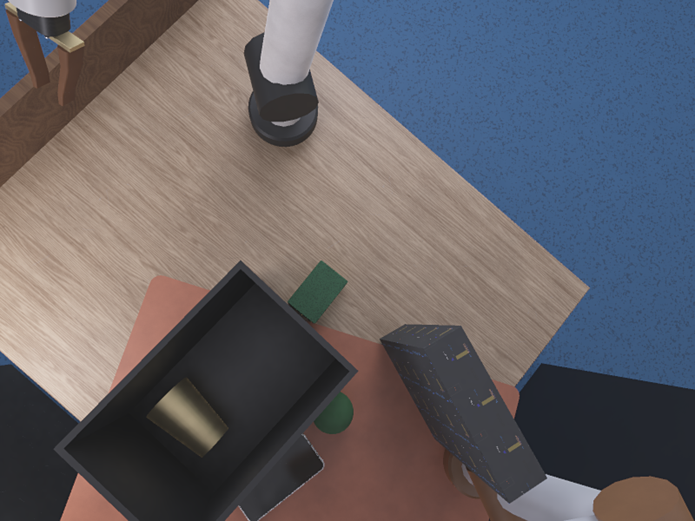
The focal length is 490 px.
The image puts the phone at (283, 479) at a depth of 30.5 inches.
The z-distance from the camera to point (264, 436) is 30.9 inches.
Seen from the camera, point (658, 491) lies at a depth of 18.2 inches.
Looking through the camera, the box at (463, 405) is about 21.0 inches away.
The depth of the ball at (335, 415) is 29.0 inches.
